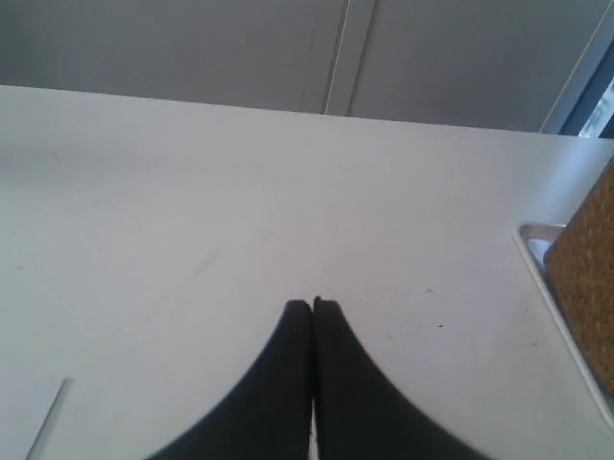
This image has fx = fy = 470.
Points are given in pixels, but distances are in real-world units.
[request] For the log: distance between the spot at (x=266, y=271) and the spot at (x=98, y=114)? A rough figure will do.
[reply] about 34 cm
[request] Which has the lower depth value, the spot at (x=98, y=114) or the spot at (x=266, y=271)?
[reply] the spot at (x=266, y=271)
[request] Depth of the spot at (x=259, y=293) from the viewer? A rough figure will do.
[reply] about 41 cm
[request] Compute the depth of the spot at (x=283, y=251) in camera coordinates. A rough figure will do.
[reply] about 46 cm
